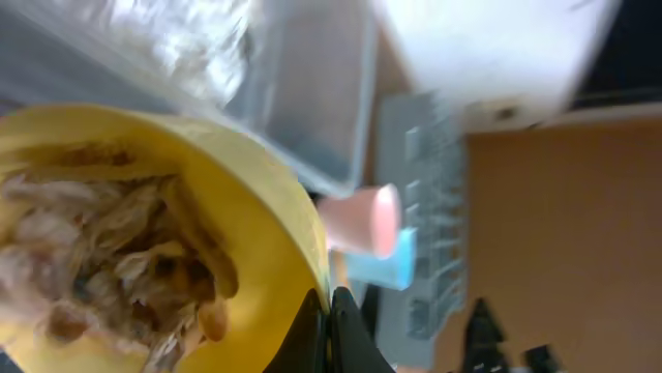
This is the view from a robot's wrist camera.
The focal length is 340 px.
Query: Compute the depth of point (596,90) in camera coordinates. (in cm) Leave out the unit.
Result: 86.1
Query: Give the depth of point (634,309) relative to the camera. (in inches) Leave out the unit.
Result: 32.9
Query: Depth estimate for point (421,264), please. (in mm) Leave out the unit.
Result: 548
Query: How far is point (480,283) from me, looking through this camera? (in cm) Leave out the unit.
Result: 98.4
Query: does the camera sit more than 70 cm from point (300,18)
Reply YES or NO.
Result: NO
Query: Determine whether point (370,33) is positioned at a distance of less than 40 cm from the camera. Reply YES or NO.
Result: YES
